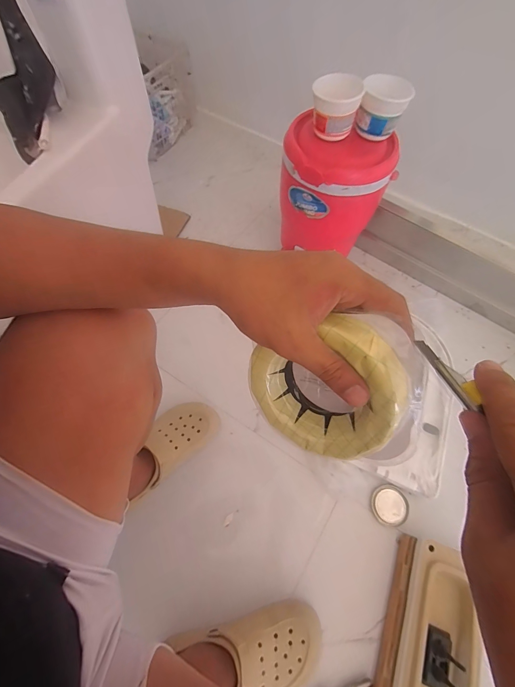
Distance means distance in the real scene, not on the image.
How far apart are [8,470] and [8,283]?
0.171 metres

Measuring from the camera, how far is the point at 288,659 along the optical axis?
0.491 m

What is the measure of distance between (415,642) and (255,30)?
214.8cm

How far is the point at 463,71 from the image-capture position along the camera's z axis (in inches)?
32.09

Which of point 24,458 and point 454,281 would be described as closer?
point 24,458

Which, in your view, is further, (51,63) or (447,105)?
(447,105)

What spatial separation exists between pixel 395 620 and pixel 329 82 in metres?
0.966

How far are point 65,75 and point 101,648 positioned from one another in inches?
32.42

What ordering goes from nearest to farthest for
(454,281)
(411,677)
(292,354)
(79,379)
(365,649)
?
(292,354), (79,379), (411,677), (365,649), (454,281)

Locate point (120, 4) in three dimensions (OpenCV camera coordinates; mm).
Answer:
(-199, -493, 450)

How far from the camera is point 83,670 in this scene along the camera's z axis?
11.67 inches

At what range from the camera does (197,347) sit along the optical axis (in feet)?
2.718

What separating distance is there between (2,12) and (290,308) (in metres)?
0.626

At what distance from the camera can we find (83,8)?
45.6cm

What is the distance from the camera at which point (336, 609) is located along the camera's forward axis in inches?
22.47

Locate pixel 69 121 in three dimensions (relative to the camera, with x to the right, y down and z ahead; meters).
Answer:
(-0.344, -0.405, 0.566)

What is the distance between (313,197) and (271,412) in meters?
0.509

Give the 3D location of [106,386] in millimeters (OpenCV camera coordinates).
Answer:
(-139, 40, 285)

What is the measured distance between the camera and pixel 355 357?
0.698 ft

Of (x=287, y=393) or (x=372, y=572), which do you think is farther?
(x=372, y=572)

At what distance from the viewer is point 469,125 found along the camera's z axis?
0.886 meters

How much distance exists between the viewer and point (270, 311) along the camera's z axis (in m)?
0.200

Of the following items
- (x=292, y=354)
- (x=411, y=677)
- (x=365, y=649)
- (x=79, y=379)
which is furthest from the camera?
(x=365, y=649)
